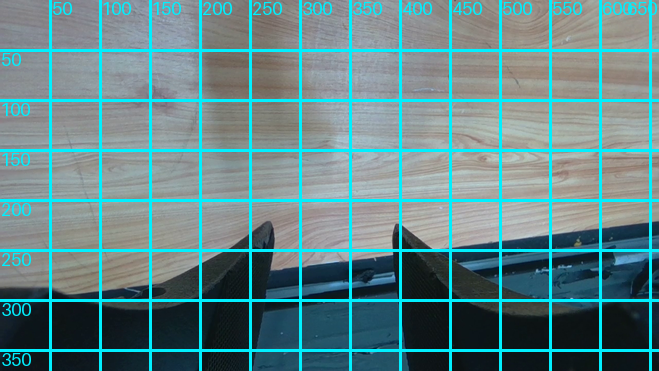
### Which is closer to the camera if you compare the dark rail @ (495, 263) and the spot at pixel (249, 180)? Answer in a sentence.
Of the dark rail @ (495, 263) and the spot at pixel (249, 180), nearest the camera position is the spot at pixel (249, 180).

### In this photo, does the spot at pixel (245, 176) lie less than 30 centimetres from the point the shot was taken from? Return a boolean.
True

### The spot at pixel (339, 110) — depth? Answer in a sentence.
The depth of the spot at pixel (339, 110) is 17.2 centimetres.

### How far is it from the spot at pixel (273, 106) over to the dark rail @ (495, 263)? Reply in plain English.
Straight-line distance, the spot at pixel (273, 106) to the dark rail @ (495, 263): 22.7 centimetres.

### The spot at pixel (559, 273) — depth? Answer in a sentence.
Measured from the camera, the spot at pixel (559, 273) is 30.0 centimetres away.

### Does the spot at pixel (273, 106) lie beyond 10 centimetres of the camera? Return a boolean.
True

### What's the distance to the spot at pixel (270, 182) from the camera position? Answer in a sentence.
The picture puts the spot at pixel (270, 182) at a depth of 18.6 centimetres.

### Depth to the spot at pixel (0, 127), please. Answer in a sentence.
From the lens, the spot at pixel (0, 127) is about 14.1 centimetres away.

